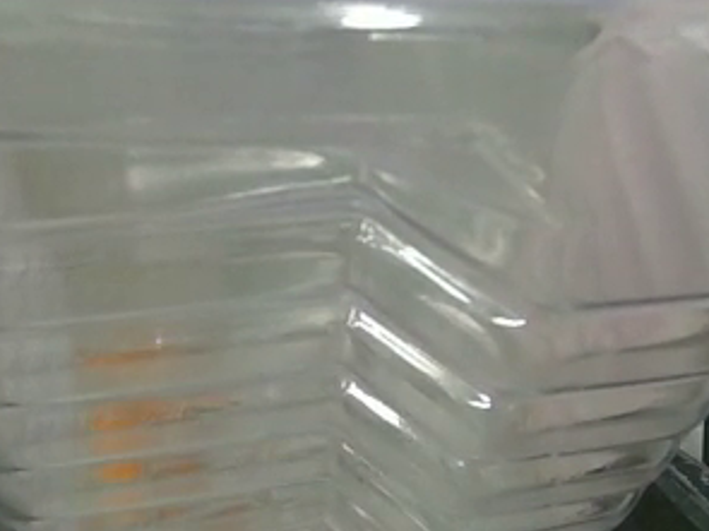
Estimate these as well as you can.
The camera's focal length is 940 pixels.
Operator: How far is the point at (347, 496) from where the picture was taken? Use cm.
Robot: 10.5 cm
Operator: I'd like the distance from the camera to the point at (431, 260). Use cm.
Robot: 8.6 cm
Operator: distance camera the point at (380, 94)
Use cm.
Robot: 7.8 cm
